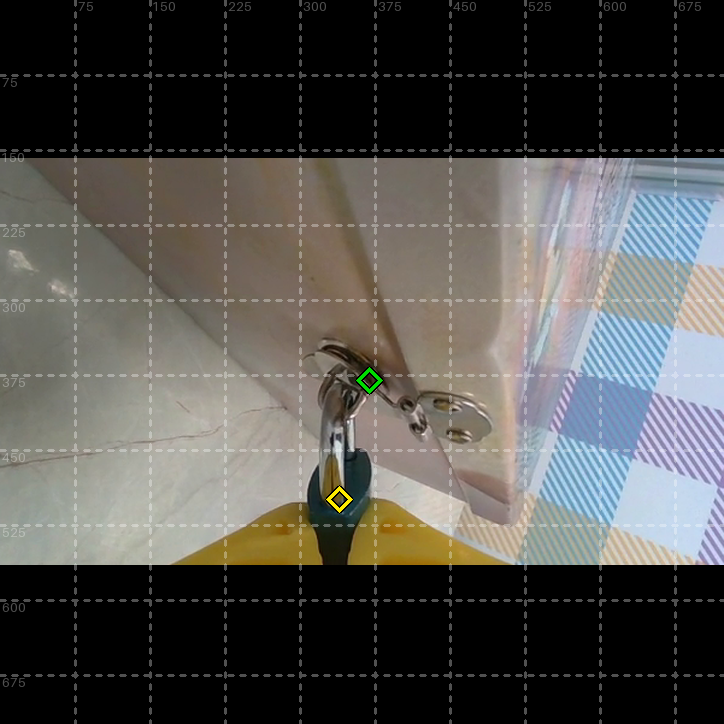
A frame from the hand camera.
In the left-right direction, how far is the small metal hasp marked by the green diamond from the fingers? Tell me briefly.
Approximately 0.6 cm right.
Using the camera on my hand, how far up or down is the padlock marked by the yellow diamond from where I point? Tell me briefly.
Roughly 1.4 cm up.
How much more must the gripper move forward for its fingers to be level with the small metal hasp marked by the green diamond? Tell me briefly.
0.5 cm forward.
